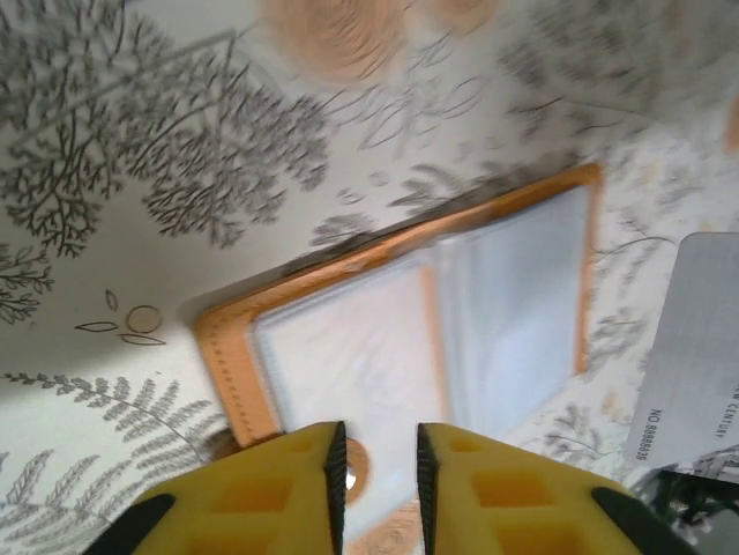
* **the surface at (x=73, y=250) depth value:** 0.094 meters
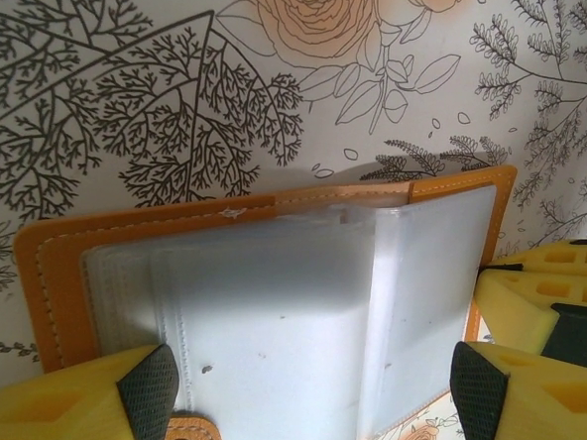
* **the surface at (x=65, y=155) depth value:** 0.081 meters
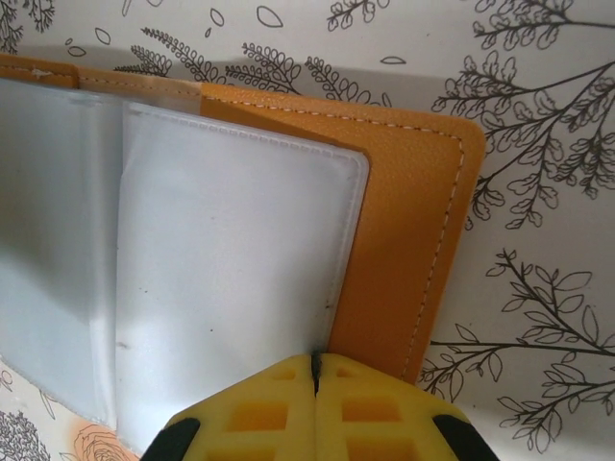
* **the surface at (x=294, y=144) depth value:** 0.075 meters
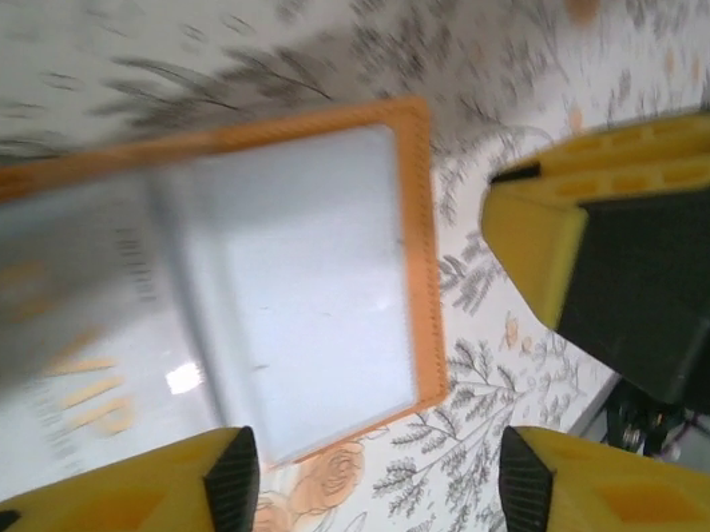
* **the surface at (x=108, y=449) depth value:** 0.136 meters
